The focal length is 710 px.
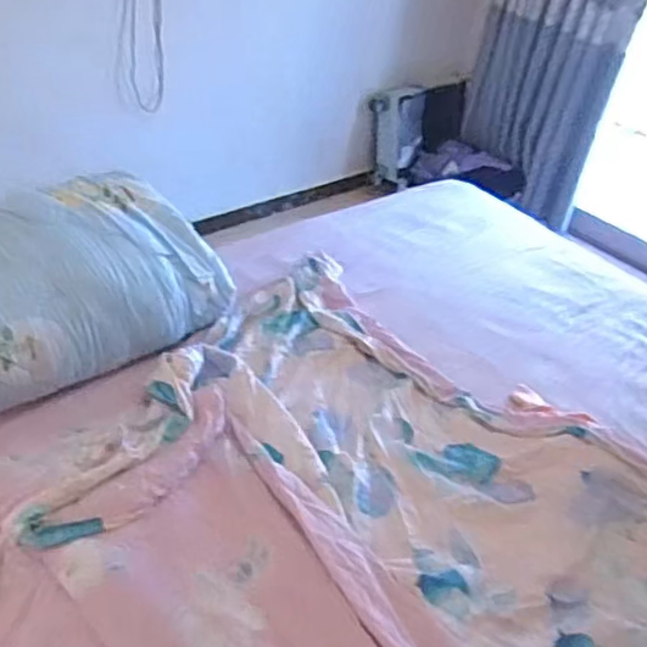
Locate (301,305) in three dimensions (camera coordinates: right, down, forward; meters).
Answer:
(-0.053, -0.042, 1.674)

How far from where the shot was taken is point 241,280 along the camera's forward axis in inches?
74.53

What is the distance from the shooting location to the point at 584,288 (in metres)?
2.051

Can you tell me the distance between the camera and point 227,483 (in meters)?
1.219

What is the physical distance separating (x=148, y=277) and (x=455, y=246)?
3.532 feet

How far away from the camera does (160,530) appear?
3.736 feet

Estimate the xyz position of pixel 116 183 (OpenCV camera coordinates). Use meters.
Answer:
(-0.457, -0.308, 1.558)

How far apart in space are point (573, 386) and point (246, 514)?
0.866 meters

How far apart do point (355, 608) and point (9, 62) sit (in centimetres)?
184.3

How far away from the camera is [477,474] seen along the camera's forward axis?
1.346 m

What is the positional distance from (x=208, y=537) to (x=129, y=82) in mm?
1696

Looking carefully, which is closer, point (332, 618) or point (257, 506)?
point (332, 618)

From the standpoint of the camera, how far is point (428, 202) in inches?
94.18

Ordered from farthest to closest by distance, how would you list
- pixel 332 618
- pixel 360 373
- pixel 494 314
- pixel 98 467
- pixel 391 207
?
pixel 391 207, pixel 494 314, pixel 360 373, pixel 98 467, pixel 332 618

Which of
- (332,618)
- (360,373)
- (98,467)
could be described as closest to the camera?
(332,618)

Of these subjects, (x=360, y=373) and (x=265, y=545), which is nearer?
(x=265, y=545)

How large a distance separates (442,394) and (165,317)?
0.599 metres

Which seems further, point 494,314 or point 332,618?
point 494,314

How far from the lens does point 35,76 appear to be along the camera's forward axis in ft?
6.990

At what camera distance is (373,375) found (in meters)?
1.550

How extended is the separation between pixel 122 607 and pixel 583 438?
880 millimetres

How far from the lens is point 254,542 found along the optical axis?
114.2 cm

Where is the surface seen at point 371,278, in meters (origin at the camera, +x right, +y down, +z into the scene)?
(0.126, -0.120, 1.929)
